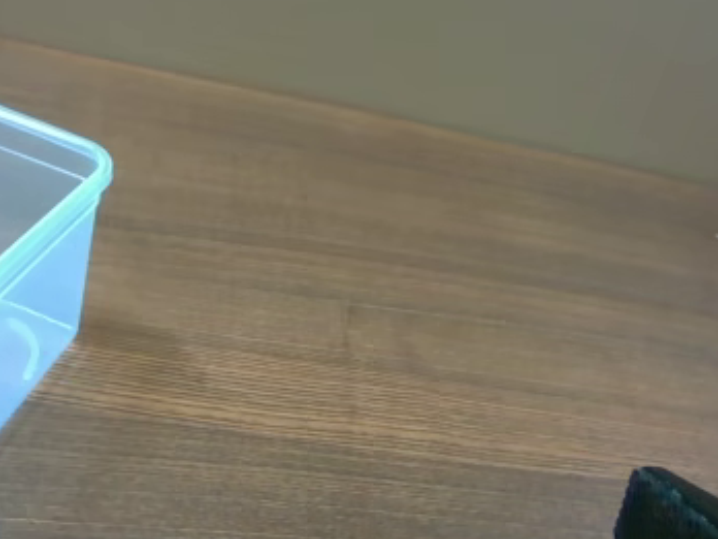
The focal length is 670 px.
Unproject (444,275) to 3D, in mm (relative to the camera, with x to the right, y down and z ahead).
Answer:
(55, 4, 442)

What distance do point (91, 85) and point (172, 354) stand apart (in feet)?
0.989

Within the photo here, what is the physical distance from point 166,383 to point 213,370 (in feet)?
0.081

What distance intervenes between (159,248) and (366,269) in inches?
5.02

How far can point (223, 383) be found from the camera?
1.041 feet

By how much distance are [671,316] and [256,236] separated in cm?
29.3

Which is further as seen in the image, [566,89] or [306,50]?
[566,89]

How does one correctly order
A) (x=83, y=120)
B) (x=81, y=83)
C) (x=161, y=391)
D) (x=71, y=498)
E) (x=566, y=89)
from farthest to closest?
(x=566, y=89) → (x=81, y=83) → (x=83, y=120) → (x=161, y=391) → (x=71, y=498)

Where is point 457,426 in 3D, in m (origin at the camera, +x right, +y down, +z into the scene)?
(0.048, 0.078, 0.339)

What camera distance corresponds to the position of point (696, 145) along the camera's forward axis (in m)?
0.690

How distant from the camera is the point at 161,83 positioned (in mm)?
558

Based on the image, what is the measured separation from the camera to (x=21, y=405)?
0.902 ft

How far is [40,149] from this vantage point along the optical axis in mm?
260

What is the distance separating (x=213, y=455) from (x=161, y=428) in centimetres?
2.6

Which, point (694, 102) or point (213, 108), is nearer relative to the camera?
point (213, 108)

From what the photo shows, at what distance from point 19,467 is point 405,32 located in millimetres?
469

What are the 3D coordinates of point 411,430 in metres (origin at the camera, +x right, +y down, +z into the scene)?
(0.025, 0.078, 0.329)

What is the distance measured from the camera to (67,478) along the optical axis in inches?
10.07

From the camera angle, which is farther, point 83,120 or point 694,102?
point 694,102

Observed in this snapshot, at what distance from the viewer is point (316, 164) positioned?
51.7 centimetres

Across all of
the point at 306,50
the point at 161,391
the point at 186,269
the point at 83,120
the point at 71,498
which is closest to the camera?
the point at 71,498

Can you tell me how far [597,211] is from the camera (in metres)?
0.585

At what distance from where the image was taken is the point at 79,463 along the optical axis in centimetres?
26.2
